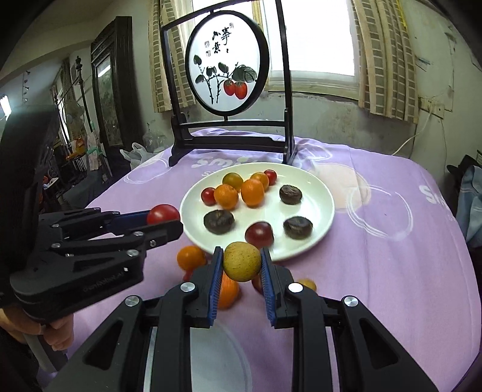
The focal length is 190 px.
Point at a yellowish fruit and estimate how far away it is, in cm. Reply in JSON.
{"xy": [242, 261], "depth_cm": 10.6}
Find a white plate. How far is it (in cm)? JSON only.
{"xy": [325, 211], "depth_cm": 27.5}
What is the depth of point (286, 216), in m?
0.301
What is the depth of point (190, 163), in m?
0.512
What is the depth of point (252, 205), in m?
0.320
